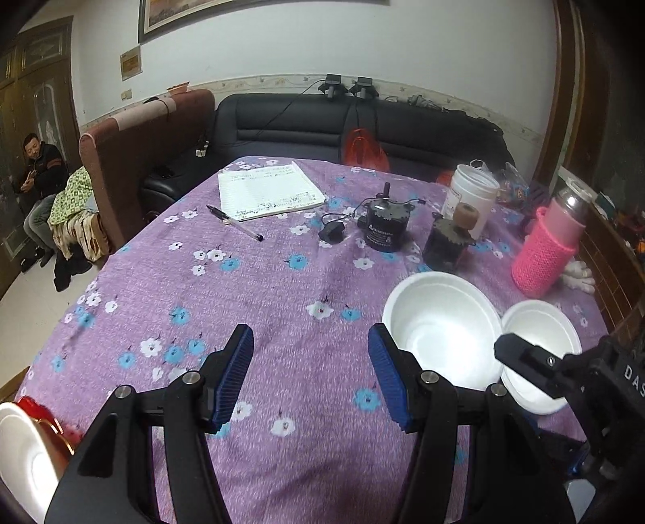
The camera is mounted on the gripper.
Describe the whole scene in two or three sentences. A cloth-covered table in a room holds white bowls, a pink container, an open notebook, a pen and some small black devices with cables, with black gripper jaws reaching in from the bottom. Behind the table is a black sofa against a pale wall. On the left, a person in dark clothing sits near a wooden door.
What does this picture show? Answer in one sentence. It shows black robot grippers with blue pads over a table covered with a purple flowered cloth, with bowls, a notebook, a pen and other items on it.
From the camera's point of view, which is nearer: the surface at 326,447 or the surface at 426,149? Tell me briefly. The surface at 326,447.
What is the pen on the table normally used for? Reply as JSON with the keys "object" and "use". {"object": "pen", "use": "writing or drawing on paper"}
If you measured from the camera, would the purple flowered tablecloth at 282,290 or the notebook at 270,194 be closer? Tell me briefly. The purple flowered tablecloth, by the look of it.
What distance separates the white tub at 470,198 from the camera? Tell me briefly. The white tub at 470,198 sits about 0.308 m away.
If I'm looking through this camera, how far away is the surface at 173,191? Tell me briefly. Approximately 1.017 m.
